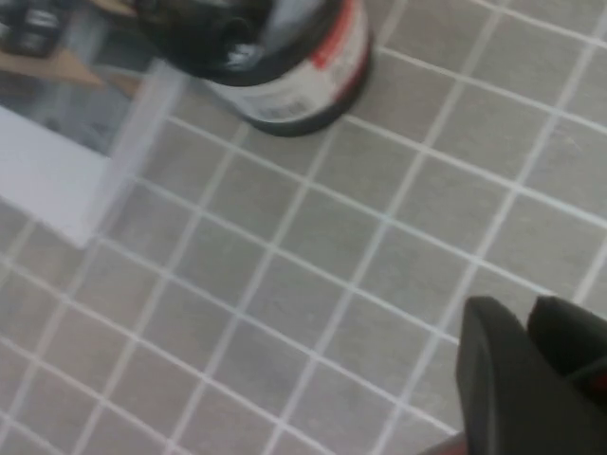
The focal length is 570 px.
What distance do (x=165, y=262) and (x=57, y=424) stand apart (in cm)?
11.2

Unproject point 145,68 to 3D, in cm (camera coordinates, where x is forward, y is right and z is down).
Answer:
(32.4, -8.5, -9.3)

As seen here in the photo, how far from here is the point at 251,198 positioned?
0.313m

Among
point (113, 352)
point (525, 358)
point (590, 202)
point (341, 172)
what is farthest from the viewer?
point (113, 352)

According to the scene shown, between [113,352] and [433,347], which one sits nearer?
[433,347]

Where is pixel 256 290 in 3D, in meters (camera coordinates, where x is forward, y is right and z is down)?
(0.306, -0.021, 0.031)

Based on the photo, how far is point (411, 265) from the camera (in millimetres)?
286

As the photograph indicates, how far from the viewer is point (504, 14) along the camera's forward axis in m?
0.290

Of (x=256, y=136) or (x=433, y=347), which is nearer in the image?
(x=433, y=347)

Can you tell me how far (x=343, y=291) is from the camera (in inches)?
11.57

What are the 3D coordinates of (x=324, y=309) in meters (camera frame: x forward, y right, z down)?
(0.295, 0.015, 0.039)

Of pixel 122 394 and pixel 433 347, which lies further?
pixel 122 394

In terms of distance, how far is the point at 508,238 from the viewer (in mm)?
276

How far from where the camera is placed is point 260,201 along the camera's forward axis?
1.022ft

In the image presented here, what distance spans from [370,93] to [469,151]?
2.36 inches

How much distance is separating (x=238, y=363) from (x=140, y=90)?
6.38 inches

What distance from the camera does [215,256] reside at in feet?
1.032

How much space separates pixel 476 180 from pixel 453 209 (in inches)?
0.71

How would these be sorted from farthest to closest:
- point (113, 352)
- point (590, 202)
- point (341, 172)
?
point (113, 352), point (341, 172), point (590, 202)

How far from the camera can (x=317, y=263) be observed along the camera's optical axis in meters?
0.299

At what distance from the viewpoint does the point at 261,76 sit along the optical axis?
0.770 ft

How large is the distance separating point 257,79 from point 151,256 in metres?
0.134

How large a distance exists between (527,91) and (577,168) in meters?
0.044
